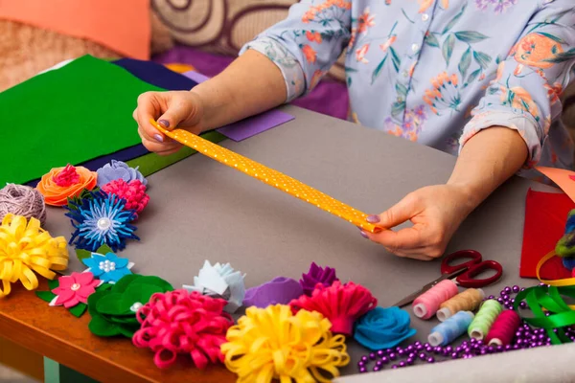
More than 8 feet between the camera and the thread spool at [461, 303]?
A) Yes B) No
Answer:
B
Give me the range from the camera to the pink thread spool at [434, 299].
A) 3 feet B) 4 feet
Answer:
B
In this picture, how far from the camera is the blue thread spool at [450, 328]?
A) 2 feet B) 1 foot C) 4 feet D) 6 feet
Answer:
C
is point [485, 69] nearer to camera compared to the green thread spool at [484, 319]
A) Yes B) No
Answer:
B
